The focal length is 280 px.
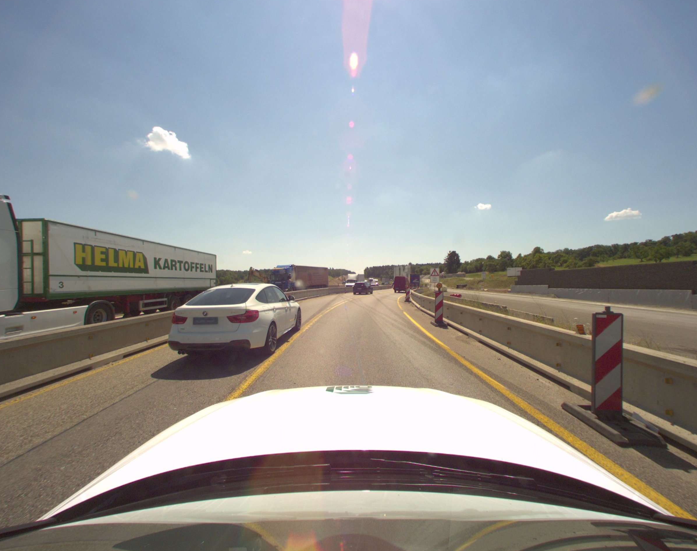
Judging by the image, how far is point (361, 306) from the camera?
17627 millimetres

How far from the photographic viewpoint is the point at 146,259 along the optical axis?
12361 mm

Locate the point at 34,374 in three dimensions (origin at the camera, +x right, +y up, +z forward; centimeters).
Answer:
(-482, -150, 424)

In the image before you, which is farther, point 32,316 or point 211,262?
point 211,262

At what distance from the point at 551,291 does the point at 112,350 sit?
58554 mm

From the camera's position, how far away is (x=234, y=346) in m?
4.32

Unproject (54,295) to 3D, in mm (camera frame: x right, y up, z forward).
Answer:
(-9048, -615, 8551)

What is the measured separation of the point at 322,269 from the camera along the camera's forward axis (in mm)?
48235

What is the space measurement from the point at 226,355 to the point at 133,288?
10.2 metres

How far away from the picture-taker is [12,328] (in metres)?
7.15

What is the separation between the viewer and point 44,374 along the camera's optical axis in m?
4.37

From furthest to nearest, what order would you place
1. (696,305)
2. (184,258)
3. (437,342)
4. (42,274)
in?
(696,305), (184,258), (42,274), (437,342)

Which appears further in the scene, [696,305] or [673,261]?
[673,261]

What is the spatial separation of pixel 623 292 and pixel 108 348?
50.3 metres

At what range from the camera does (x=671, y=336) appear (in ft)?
47.2

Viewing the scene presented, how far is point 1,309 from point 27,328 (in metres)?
0.85

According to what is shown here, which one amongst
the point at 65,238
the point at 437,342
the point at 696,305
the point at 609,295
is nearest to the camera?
the point at 437,342

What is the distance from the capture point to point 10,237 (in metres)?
7.24

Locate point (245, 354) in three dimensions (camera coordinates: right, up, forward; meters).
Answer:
(-1.69, -1.26, 4.55)

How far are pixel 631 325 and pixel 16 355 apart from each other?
26.2m

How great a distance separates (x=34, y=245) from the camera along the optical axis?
25.5ft

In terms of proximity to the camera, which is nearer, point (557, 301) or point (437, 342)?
point (437, 342)

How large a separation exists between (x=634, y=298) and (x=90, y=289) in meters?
50.7
